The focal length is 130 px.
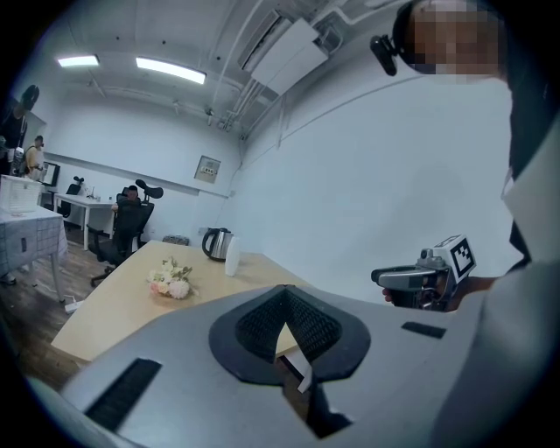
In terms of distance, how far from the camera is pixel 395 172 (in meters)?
0.507

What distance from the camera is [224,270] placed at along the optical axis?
0.697 metres

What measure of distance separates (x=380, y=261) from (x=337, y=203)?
0.399m

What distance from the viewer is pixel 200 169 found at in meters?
2.487

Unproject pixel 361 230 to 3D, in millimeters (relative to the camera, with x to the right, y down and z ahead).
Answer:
(399, 37, 608)

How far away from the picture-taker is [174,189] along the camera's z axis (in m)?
2.277

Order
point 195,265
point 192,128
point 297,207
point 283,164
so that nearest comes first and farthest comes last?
1. point 195,265
2. point 297,207
3. point 283,164
4. point 192,128

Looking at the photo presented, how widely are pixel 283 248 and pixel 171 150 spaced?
302.2 cm

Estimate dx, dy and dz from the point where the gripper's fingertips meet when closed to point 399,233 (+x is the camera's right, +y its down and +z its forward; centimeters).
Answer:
(49.9, -1.0, 35.4)

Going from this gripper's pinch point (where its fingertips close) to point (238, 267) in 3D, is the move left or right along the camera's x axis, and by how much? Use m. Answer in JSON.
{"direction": "left", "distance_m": 0.291}

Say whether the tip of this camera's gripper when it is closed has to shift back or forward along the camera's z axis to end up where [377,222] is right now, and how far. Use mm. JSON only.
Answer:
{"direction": "forward", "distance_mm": 442}

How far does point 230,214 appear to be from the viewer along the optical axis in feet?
8.567

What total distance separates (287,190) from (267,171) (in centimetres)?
61.6

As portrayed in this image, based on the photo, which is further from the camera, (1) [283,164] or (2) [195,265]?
(1) [283,164]

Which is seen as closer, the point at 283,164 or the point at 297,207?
the point at 297,207

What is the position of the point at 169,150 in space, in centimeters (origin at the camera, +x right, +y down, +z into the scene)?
(-233.5, -151.3, 203.0)

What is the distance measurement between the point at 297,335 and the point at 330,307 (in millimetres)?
38

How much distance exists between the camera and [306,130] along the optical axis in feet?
3.733

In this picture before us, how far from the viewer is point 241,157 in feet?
9.585

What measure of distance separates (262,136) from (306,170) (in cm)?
163.2

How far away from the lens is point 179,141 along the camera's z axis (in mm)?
2118

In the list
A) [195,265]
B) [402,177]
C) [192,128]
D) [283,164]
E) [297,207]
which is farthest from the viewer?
[192,128]

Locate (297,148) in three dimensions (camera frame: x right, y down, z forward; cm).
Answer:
(15.2, -74.0, 120.0)

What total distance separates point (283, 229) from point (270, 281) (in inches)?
19.70

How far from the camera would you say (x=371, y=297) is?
0.494m

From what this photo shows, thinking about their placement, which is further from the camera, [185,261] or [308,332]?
[185,261]

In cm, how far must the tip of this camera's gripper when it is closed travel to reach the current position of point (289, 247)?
92.6
